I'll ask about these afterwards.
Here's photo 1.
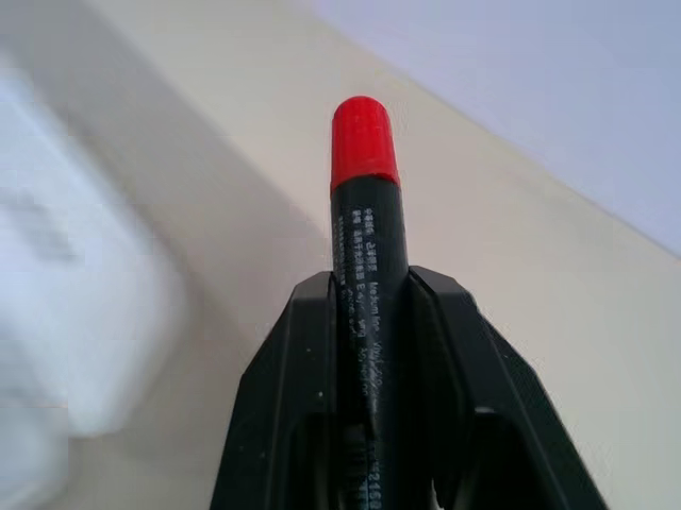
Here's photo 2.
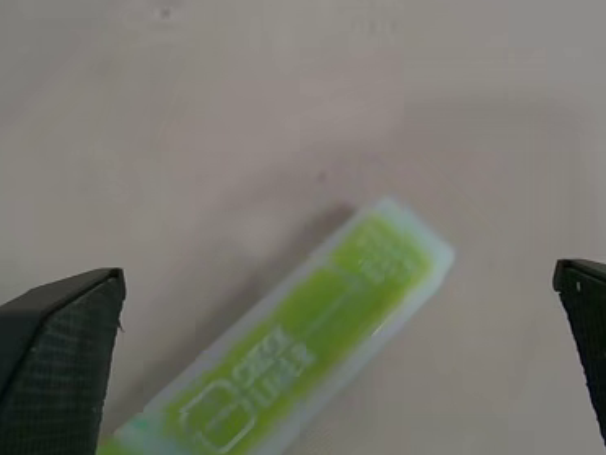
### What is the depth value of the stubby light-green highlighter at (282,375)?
About 0.141 m from the camera.

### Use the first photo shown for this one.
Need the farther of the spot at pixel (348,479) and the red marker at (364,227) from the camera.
The red marker at (364,227) lies farther out.

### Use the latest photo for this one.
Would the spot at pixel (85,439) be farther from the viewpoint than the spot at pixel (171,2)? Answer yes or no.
No.

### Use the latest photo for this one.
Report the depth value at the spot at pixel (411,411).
0.140 m, roughly.

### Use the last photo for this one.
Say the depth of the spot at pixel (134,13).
The camera is 0.191 m from the spot at pixel (134,13).

